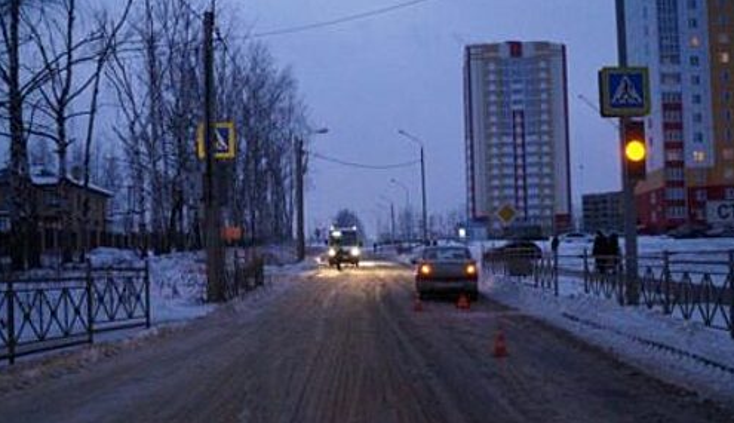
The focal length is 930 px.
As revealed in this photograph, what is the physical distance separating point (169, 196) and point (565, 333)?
36121mm

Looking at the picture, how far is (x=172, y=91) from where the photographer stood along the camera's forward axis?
150 feet

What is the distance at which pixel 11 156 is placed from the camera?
2665 cm

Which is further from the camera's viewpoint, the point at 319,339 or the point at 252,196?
the point at 252,196

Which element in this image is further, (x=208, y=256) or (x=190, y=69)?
(x=190, y=69)

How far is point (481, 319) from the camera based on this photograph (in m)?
20.3

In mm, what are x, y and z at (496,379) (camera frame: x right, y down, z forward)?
(1580, 2052, 11302)

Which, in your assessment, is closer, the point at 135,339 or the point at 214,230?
the point at 135,339

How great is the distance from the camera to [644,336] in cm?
1475

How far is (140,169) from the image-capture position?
49.6m

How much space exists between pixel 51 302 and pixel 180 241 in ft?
144

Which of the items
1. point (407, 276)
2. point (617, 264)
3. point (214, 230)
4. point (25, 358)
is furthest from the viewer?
point (407, 276)

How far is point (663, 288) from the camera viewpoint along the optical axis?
17.1m

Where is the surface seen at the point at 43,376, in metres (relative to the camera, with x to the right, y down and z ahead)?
(-4.48, 2.28, 13.02)

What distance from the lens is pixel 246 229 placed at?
2295 inches

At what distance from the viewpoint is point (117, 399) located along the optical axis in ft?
34.5

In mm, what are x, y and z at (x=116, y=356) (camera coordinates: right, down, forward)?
(-4038, 2344, 15088)

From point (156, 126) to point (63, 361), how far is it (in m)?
30.9

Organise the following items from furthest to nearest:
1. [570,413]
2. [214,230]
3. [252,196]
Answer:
[252,196]
[214,230]
[570,413]

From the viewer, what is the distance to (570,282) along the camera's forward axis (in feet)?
94.5

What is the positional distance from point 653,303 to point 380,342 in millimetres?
5974

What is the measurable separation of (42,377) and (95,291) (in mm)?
4430

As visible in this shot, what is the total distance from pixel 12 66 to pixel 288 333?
13.7m
